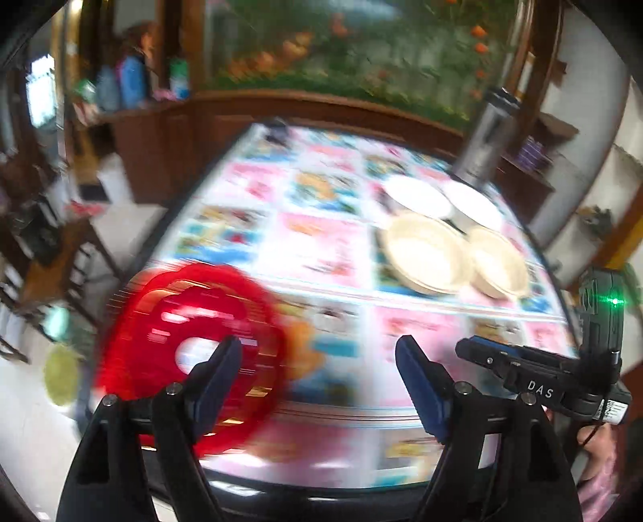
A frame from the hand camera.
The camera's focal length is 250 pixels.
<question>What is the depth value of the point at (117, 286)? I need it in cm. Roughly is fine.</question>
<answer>About 26 cm from the camera.</answer>
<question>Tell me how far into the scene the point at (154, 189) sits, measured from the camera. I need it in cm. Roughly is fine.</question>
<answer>Around 133 cm.</answer>
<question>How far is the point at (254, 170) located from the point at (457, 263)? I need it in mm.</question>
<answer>410 mm or so.</answer>
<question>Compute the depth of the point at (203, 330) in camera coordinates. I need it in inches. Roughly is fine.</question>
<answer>About 9 in.</answer>
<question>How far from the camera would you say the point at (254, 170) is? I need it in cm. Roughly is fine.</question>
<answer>About 46 cm from the camera.</answer>
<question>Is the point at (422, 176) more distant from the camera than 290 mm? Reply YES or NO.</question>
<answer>YES</answer>
